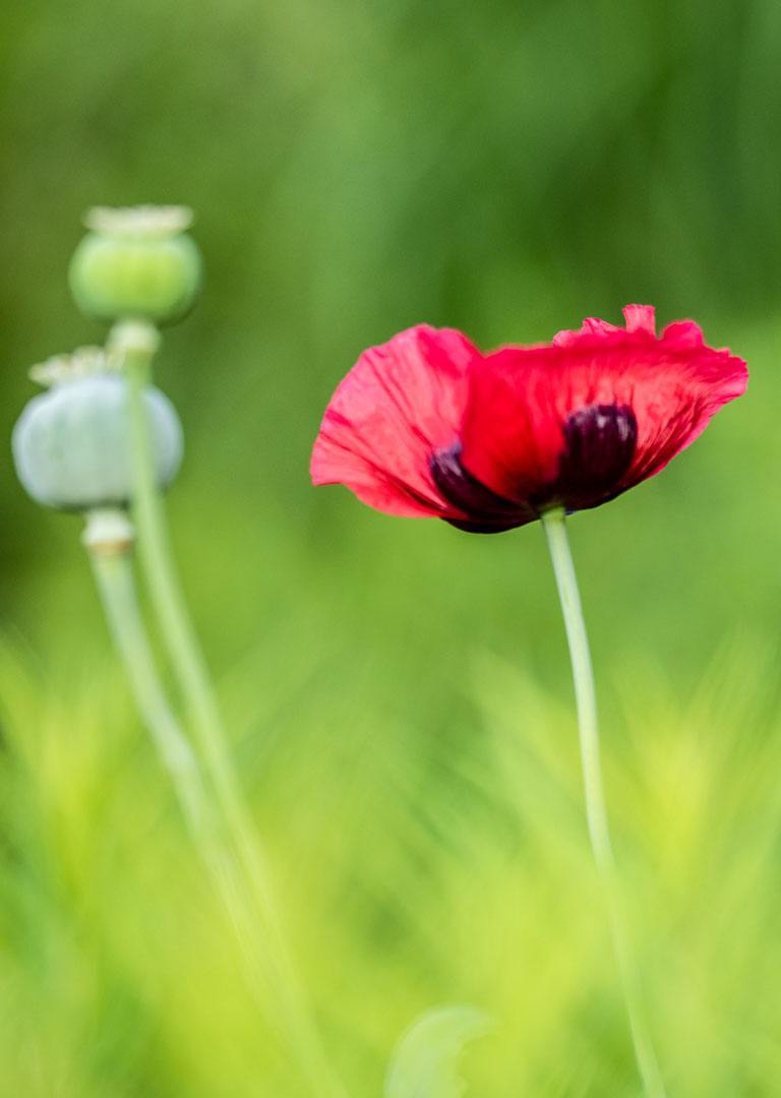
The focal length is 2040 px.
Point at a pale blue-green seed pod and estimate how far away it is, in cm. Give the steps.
Position in the image: (91, 443)
Edges: (13, 459), (180, 424)
Size in the image = √((180 − 13)² + (459 − 424)²) = 171 px
Physical size ≈ 4.0 cm
Distance from the camera = focal length × physical size / size in the image = 2040 × 4.0 / 171 = 47.7 cm
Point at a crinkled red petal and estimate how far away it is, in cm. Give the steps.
Position in the image: (587, 381)
Edges: (462, 438), (740, 359)
Size in the image = √((740 − 462)² + (438 − 359)²) = 289 px
Physical size ≈ 5.8 cm
Distance from the camera = focal length × physical size / size in the image = 2040 × 5.8 / 289 = 40.9 cm
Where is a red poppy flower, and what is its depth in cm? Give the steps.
Position in the image: (519, 417)
Edges: (314, 453), (745, 381)
Size in the image = √((745 − 314)² + (453 − 381)²) = 437 px
Physical size ≈ 8.8 cm
Distance from the camera = focal length × physical size / size in the image = 2040 × 8.8 / 437 = 41.1 cm
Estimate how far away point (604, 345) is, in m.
0.39
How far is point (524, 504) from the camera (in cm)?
41.8
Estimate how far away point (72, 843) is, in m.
0.63
